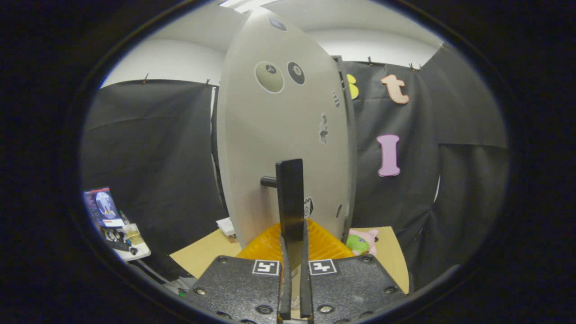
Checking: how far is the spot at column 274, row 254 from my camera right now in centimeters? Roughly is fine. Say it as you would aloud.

nine centimetres

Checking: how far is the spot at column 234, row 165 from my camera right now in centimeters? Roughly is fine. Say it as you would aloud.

ten centimetres

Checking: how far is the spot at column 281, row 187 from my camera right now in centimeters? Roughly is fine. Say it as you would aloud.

eleven centimetres

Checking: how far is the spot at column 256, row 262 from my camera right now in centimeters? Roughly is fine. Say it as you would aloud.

seven centimetres

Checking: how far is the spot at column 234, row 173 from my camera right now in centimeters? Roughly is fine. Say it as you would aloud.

ten centimetres

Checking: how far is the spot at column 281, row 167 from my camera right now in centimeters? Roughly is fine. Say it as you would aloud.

ten centimetres

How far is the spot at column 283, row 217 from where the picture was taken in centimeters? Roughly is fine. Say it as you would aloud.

eleven centimetres

